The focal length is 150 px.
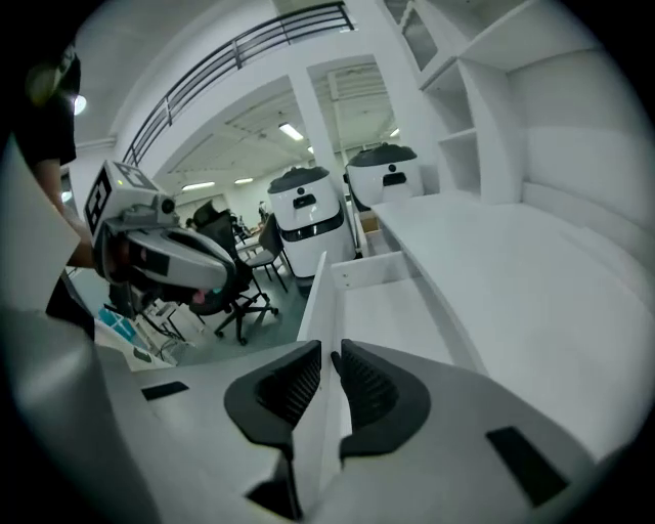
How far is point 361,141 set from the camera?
355.2 centimetres

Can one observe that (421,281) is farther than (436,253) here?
Yes

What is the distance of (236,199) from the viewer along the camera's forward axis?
434.8cm

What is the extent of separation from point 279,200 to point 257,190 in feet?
13.969

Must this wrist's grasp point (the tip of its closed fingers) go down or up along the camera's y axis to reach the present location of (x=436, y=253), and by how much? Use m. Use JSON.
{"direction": "up", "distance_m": 0.074}

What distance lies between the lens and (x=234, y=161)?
135.49 inches

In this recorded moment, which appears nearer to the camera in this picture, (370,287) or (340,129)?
(370,287)

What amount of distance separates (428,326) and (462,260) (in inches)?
5.64

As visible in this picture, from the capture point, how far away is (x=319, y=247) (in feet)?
4.144

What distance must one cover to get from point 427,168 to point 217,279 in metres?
1.562

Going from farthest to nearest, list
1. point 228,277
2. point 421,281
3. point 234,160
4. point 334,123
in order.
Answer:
1. point 234,160
2. point 334,123
3. point 421,281
4. point 228,277

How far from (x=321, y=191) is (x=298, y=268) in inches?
26.82

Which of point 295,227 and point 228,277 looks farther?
point 295,227

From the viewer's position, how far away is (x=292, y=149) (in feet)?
12.429

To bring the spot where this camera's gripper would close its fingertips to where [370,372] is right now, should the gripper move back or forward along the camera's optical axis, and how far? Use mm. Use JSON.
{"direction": "back", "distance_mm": 33}

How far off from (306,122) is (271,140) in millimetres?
2573

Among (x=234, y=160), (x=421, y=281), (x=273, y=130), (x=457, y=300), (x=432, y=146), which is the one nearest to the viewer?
(x=457, y=300)

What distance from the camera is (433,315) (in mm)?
285

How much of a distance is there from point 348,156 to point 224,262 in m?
4.698

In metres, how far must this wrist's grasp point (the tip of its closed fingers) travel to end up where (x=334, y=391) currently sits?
0.195

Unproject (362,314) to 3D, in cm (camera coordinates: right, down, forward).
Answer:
(6.9, 11.5, 34.5)

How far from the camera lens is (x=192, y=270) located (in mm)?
101

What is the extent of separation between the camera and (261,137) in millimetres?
2800

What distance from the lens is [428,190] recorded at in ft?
3.820

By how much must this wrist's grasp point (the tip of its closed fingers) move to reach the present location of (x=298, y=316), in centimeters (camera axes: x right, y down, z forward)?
(-30.0, 41.0, 121.8)

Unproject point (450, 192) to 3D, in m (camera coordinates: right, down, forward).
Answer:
(0.575, -0.352, 0.612)

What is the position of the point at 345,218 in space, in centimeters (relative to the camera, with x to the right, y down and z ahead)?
(10.8, -40.0, 130.7)
